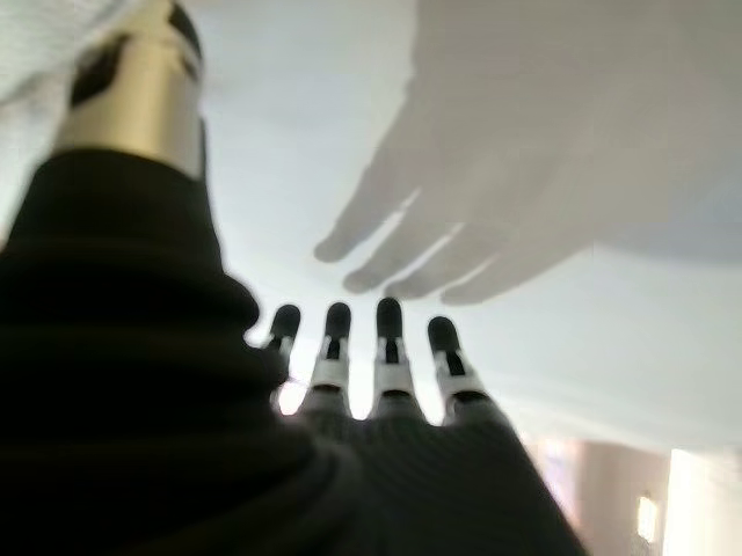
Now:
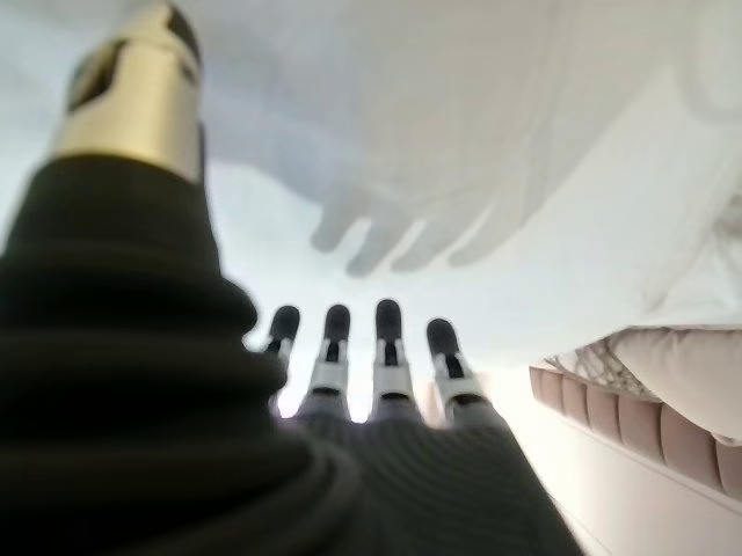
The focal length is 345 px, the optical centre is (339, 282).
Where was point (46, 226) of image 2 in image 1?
on the gripper
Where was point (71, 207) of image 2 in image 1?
on the gripper
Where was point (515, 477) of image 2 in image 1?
on the gripper
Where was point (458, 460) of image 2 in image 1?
on the gripper
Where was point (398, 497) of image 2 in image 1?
on the gripper
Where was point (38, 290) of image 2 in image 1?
on the gripper
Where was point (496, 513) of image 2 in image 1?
on the gripper
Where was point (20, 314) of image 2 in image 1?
on the gripper
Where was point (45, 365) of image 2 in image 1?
on the gripper
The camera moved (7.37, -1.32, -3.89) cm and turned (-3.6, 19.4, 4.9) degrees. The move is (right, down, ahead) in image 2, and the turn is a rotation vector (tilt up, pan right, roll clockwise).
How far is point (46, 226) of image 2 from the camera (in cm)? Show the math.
Match in image 1: it moves with the camera, so can't triangulate
Estimated depth: about 5.2 cm
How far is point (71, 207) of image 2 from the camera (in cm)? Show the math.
Match in image 1: it moves with the camera, so can't triangulate
Estimated depth: about 5.3 cm
